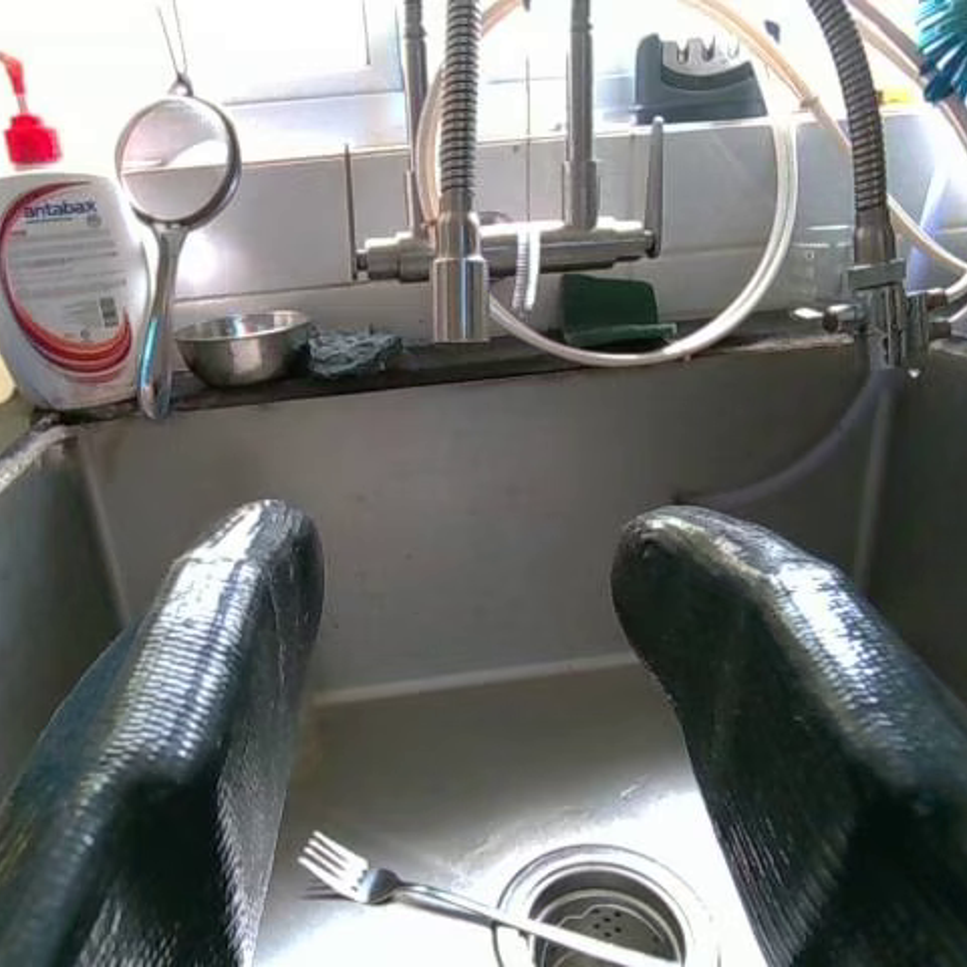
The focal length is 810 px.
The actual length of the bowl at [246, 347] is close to 7.6 centimeters.
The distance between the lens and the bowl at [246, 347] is 47.6 centimeters.
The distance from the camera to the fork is 44.0 centimeters.
